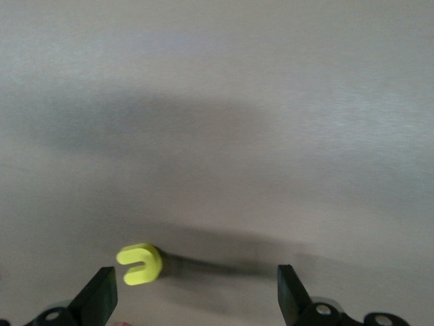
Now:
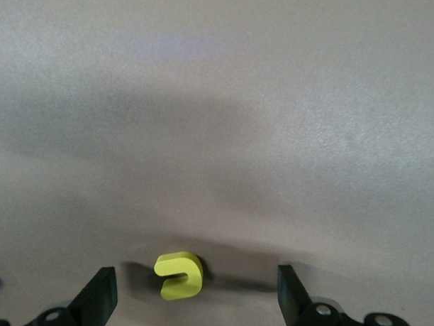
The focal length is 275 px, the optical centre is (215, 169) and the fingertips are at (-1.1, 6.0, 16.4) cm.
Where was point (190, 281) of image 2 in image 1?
[147, 268]
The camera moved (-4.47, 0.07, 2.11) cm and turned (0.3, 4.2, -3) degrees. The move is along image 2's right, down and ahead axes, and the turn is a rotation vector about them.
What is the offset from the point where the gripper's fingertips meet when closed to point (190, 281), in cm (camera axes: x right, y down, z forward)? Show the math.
Same point in image 1: (147, 268)
Lens distortion: small
Corrected for the turn = (147, 268) rotated by (-0.3, -4.2, 3) degrees = (120, 268)
Shift in x = 120 − 190 = -70 px
Pixels from centre = 120 − 215 = -95 px
Depth = (focal length × move right − pixels from centre × move ahead) ÷ shift = (275 × (-4.47) − (-95) × 2.11) ÷ (-70) = (-1229.25 − (-200.45)) ÷ (-70) = -1028.8 ÷ (-70) = 14.7 cm
Right of the camera = (x − centre x) × depth ÷ focal length = (190 − 215) × 14.7 ÷ 275 = -1.3 cm
Down from the camera = (y − centre y) × depth ÷ focal length = (281 − 169) × 14.7 ÷ 275 = 6.0 cm
Offset = (right, down, depth) − fingertips = (-1.3, 6.0, 14.7) − (-1.1, 6.0, 16.4) = (-0.2, 0.0, -1.7) cm
Is that point where the fingertips would close? yes
